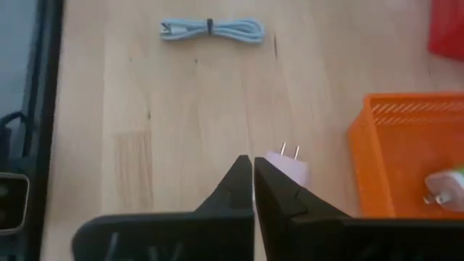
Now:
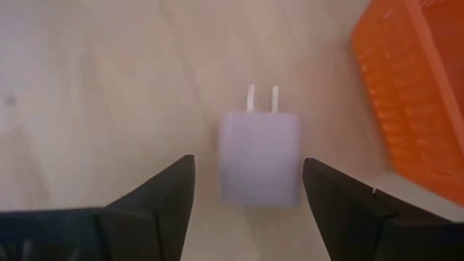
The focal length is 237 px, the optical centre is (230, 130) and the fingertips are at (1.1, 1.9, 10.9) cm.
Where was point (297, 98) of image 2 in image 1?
[310, 156]
